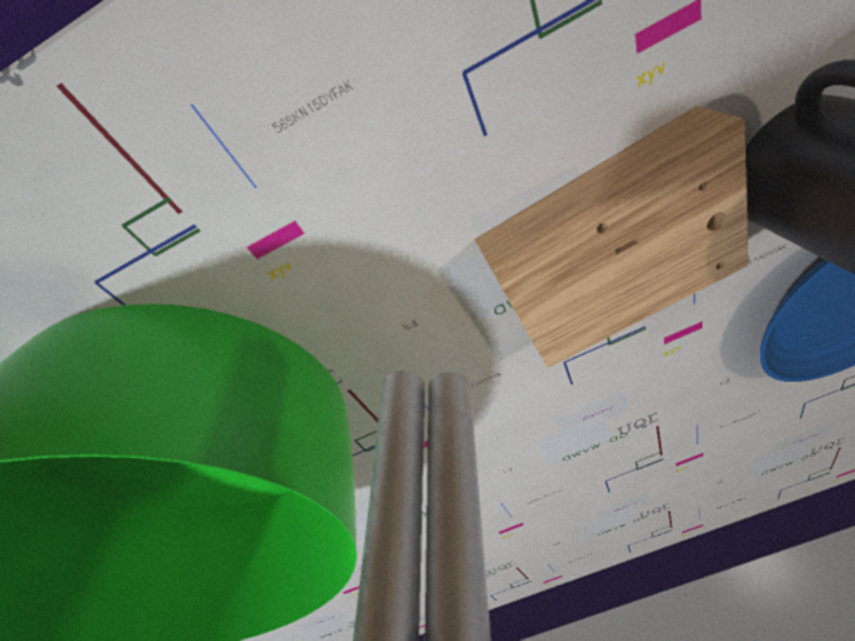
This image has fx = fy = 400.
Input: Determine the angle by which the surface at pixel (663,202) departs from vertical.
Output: 90°
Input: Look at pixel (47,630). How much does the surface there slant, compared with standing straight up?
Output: 0°
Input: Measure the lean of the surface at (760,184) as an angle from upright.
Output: 0°
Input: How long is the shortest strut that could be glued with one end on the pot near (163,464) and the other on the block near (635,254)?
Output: 128 mm
